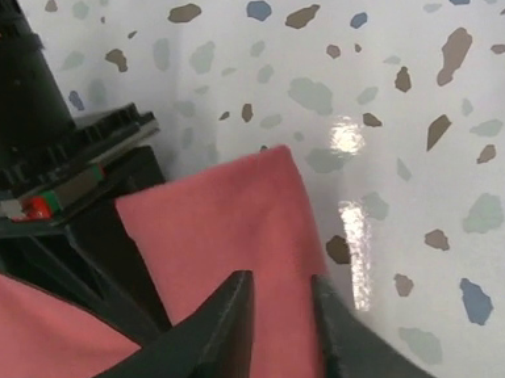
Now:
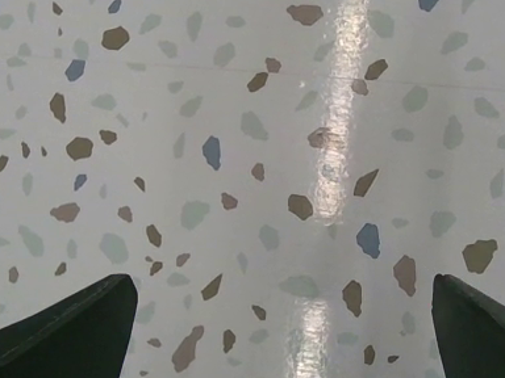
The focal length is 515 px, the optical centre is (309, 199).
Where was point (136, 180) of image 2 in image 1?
out of view
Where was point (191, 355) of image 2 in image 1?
out of view
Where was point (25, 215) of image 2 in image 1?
out of view
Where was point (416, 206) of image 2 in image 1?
out of view
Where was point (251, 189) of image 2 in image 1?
out of view
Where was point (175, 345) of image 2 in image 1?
out of view
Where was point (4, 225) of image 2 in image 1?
out of view
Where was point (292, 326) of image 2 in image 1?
out of view
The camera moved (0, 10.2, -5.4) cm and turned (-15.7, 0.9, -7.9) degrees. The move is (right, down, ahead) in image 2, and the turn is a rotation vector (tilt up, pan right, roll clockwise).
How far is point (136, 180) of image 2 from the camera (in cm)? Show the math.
Same point in image 1: out of view, so can't triangulate
Depth ≈ 30.6 cm
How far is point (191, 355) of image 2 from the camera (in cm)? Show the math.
Same point in image 1: out of view, so can't triangulate
Depth ≈ 29.5 cm
